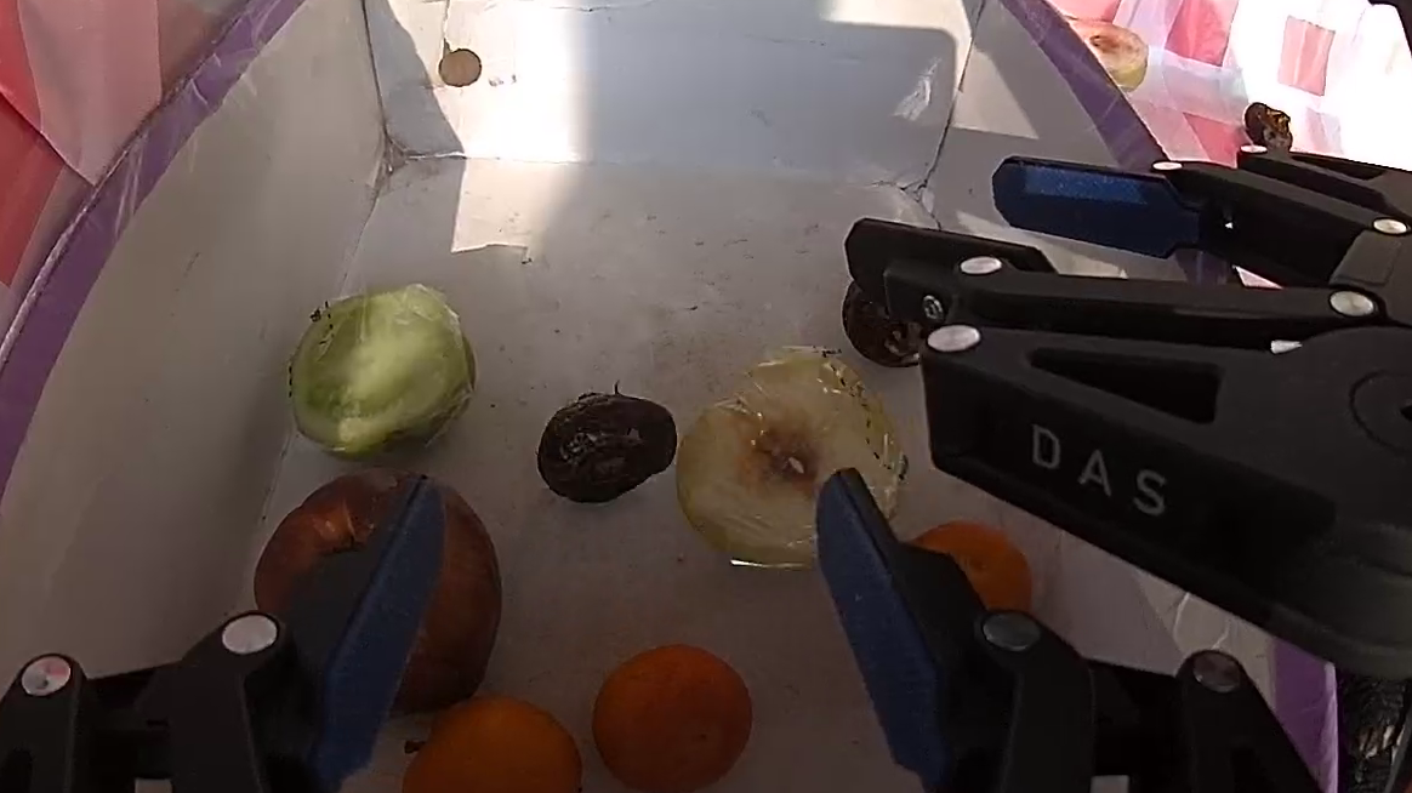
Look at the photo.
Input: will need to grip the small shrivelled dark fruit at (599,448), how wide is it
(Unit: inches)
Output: 1.5
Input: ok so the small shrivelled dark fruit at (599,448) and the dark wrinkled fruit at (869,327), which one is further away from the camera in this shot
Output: dark wrinkled fruit
